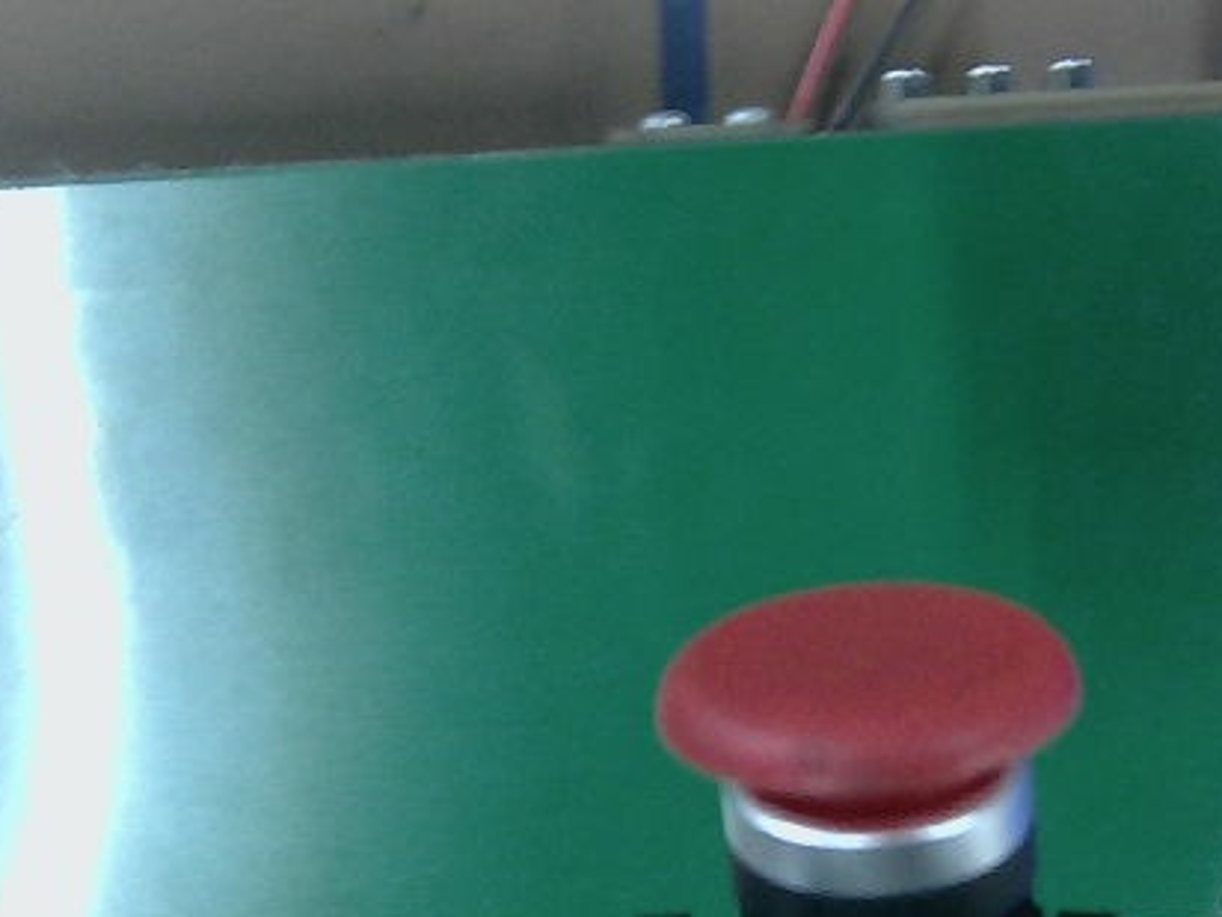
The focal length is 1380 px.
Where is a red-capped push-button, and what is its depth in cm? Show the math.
Location: (870, 704)
Edges: (659, 704), (1078, 704)
Size in pixels = 1078 - 659 = 419 px
Real size ≈ 4.2 cm
Distance = focal length · real size / size in pixels = 1380 · 4.2 / 419 = 13.8 cm
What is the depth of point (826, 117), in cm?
31.5
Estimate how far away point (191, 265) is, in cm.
24.8
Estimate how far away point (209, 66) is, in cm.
30.5
